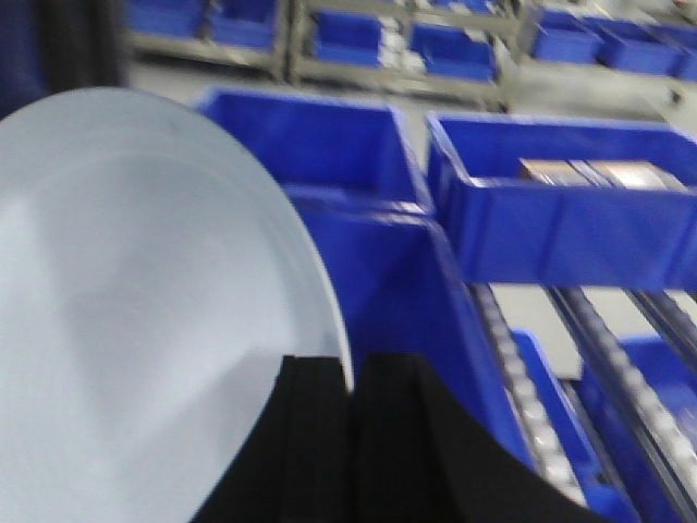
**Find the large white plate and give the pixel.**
column 143, row 306

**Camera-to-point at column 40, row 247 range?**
166 millimetres

